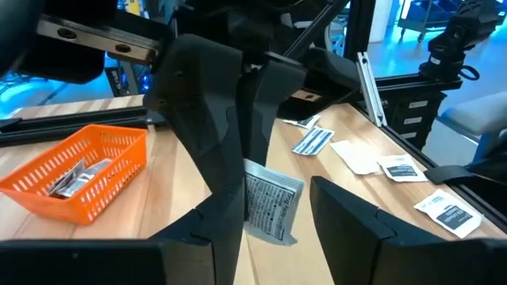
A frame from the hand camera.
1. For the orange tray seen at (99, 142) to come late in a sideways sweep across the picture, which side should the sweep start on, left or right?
Right.
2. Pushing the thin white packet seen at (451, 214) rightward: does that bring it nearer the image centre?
No.
